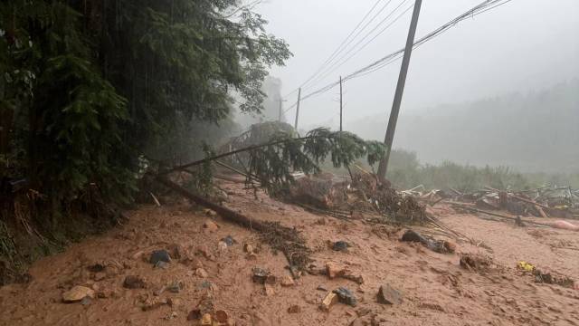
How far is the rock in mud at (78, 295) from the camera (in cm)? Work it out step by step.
Opposite edges: (61, 296), (94, 291)
True span: about 33.8 cm
Apparent span = sqrt((94 - 61)^2 + (296 - 291)^2) = 33 px
Focal length: about 330 px
Depth = focal length * true span / apparent span = 330 * 33.8 / 33 = 338.0 cm
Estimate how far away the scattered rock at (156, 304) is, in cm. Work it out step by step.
Opposite edges: (141, 307), (167, 301)
True span: about 26.9 cm
Apparent span = sqrt((167 - 141)^2 + (307 - 301)^2) = 27 px
Depth = focal length * true span / apparent span = 330 * 26.9 / 27 = 328.8 cm
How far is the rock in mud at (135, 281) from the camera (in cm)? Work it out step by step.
Opposite edges: (122, 283), (146, 283)
True span: about 26.2 cm
Apparent span = 146 - 122 = 24 px
Depth = focal length * true span / apparent span = 330 * 26.2 / 24 = 360.2 cm
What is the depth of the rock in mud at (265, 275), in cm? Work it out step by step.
Opposite edges: (251, 274), (276, 278)
True span: about 30.7 cm
Apparent span = sqrt((276 - 251)^2 + (278 - 274)^2) = 25 px
Depth = focal length * true span / apparent span = 330 * 30.7 / 25 = 405.2 cm
